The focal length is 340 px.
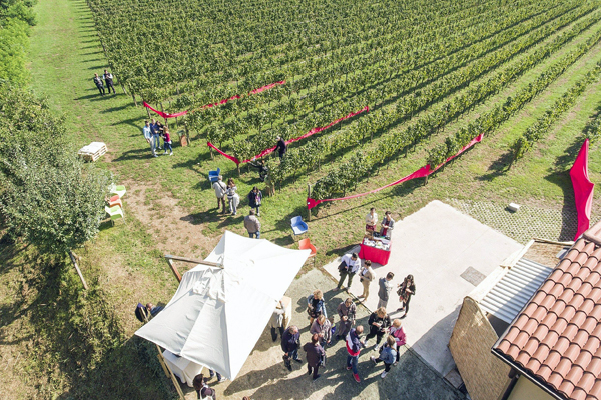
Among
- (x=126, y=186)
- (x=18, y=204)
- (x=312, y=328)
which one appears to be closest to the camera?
(x=312, y=328)

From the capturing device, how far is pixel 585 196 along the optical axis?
14.5 metres

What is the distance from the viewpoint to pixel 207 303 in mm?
7781

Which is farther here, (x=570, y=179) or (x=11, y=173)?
(x=570, y=179)

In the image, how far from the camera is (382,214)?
1436 cm

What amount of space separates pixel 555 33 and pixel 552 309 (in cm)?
4722

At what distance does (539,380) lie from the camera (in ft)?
19.0

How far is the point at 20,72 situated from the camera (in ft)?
79.4

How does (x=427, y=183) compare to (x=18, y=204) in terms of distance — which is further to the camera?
(x=427, y=183)

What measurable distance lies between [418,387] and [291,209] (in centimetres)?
819

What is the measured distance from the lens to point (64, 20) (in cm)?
4678

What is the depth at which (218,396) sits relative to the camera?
8.43m

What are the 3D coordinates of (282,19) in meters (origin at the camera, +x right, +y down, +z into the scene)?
(-2.23, -23.03, 43.62)

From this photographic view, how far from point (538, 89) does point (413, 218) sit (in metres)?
18.7

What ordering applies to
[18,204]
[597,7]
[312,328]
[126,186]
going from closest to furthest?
[312,328]
[18,204]
[126,186]
[597,7]

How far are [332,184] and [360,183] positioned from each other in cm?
247

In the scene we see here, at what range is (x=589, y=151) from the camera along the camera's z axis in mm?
19516

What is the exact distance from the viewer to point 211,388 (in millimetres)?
8352

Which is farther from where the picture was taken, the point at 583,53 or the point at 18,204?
the point at 583,53

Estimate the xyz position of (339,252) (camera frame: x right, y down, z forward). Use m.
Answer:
(1.42, 1.93, 12.59)

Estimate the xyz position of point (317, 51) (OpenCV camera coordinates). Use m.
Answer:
(1.60, -14.44, 33.25)

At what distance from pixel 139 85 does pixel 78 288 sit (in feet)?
49.4

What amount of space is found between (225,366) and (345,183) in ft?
31.1
